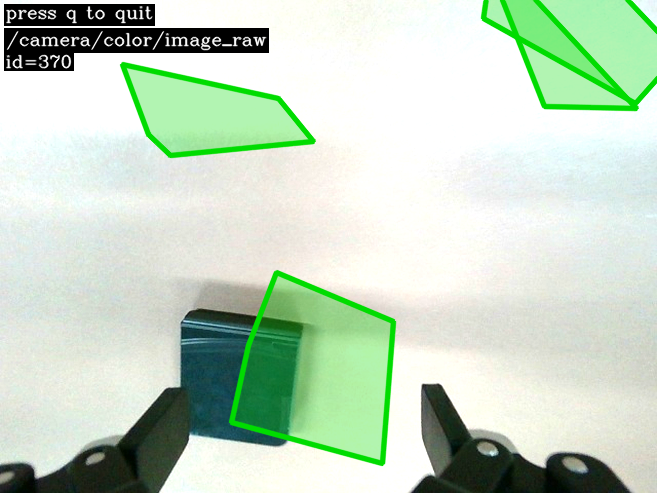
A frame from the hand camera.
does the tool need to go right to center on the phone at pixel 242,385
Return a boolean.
False
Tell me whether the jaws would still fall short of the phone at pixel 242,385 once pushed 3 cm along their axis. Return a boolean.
True
